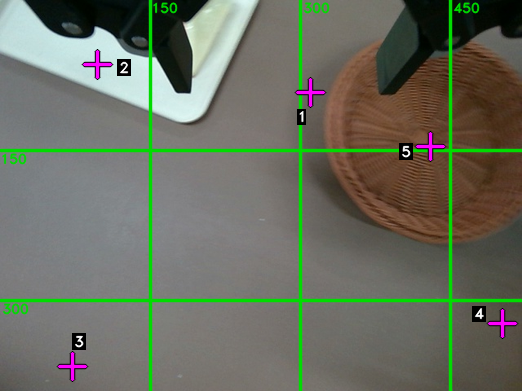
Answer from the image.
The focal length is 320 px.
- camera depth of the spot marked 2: 0.49 m.
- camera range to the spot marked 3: 0.42 m.
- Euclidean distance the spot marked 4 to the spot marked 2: 0.69 m.
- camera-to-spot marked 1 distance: 0.48 m.
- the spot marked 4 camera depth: 0.43 m.
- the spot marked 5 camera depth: 0.45 m.
